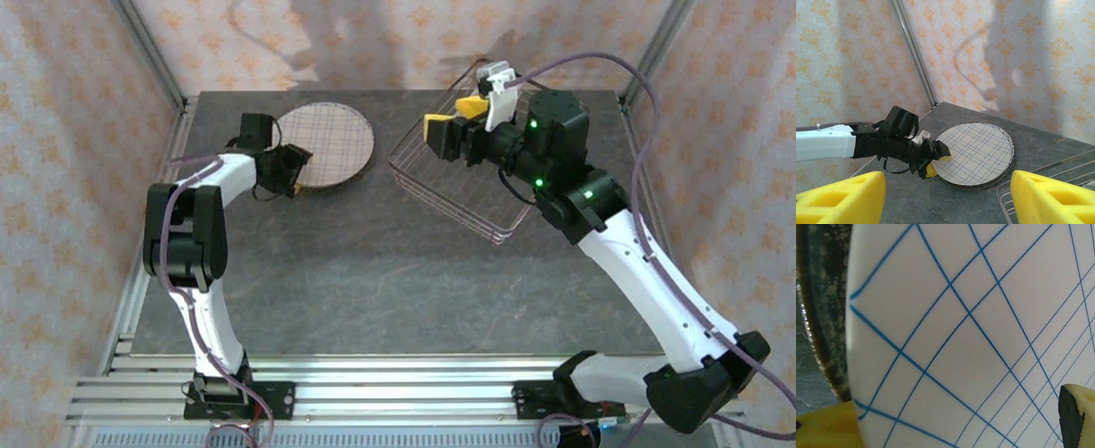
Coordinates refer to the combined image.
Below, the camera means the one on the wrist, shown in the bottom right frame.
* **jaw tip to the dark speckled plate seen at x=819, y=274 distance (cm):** 6.6
